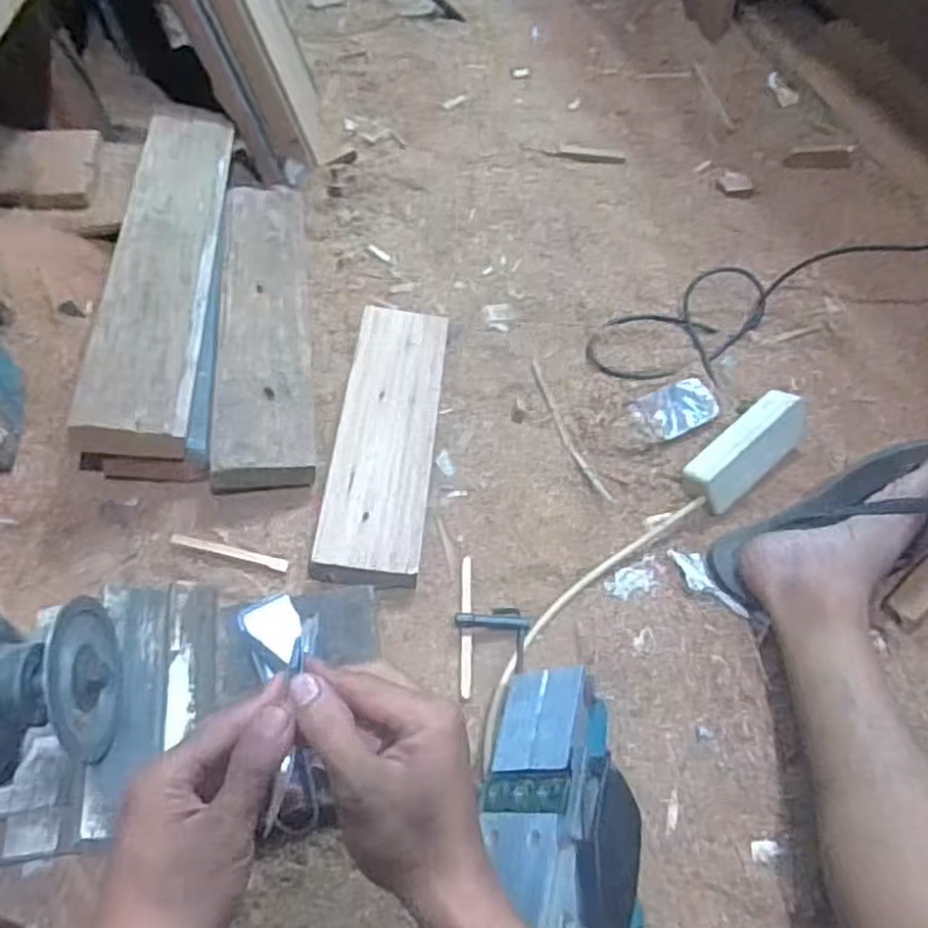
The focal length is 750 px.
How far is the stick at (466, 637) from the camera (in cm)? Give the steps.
Opposite edges: (467, 555), (465, 701)
Physical size ≈ 14.5 cm
Size in pixels = √((467 − 465)² + (701 − 555)²) = 146 px
Depth = focal length × physical size / size in pixels = 750 × 14.5 / 146 = 74.5 cm
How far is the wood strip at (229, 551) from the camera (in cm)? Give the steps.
Opposite edges: (170, 537), (289, 567)
Physical size ≈ 12.9 cm
Size in pixels = √((289 − 170)² + (567 − 537)²) = 123 px
Depth = focal length × physical size / size in pixels = 750 × 12.9 / 123 = 78.7 cm
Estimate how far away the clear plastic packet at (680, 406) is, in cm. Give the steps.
Opposite edges: (637, 428), (713, 393)
Physical size ≈ 10.0 cm
Size in pixels = √((713 − 637)² + (428 − 393)²) = 84 px
Depth = focal length × physical size / size in pixels = 750 × 10.0 / 84 = 89.3 cm
